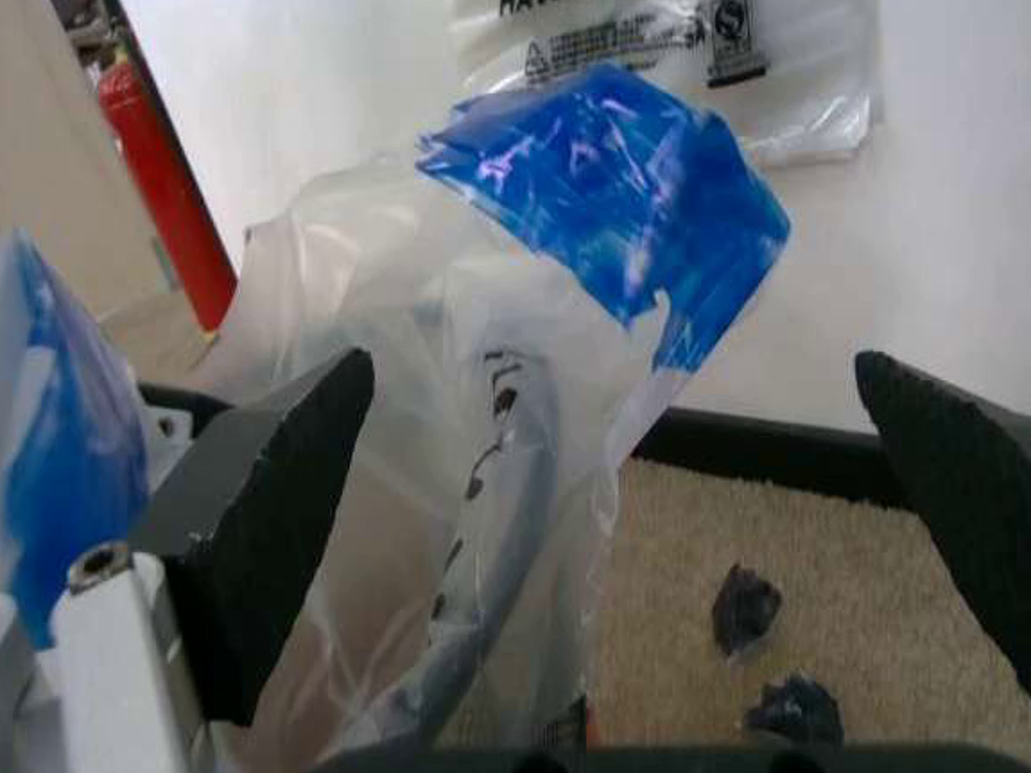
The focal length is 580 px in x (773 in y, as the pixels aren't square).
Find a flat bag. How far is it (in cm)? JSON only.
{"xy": [684, 13], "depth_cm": 38.3}
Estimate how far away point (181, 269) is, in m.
0.98
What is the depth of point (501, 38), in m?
0.47
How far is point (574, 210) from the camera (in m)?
0.17
